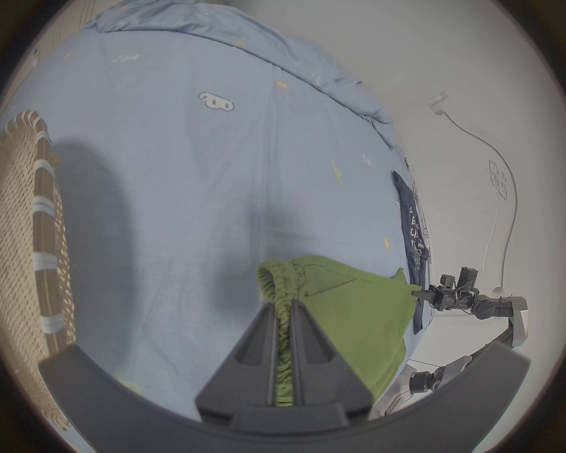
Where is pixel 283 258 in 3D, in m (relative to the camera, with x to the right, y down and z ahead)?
(0.001, 0.036, 0.171)

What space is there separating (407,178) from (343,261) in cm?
88.4

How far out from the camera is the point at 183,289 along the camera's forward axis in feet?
0.363

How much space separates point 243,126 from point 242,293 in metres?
0.207

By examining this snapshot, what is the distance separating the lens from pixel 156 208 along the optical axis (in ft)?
0.365

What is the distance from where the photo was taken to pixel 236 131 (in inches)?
6.85

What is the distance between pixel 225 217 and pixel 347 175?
26.3cm

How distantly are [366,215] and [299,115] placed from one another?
0.250m

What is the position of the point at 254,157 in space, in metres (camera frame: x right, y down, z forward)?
(-0.036, -0.086, 0.180)

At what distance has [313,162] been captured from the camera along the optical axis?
0.796 ft

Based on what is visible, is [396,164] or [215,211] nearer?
[215,211]

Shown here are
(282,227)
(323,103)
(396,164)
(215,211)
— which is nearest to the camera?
(215,211)

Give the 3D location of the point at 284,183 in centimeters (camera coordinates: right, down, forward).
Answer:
(0.2, -5.7, 19.7)

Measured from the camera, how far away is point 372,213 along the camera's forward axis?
1.066ft

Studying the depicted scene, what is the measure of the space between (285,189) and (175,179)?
0.127 meters

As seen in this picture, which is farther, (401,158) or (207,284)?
(401,158)

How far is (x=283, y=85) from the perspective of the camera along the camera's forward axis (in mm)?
265

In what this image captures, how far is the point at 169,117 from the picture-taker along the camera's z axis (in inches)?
5.03

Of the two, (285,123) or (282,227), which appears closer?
(282,227)

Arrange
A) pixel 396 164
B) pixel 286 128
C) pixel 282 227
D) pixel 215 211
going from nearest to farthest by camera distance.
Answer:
pixel 215 211, pixel 282 227, pixel 286 128, pixel 396 164

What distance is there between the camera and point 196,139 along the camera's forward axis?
5.64 inches

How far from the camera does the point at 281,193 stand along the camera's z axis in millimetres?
191

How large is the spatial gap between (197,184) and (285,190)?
10.6 centimetres
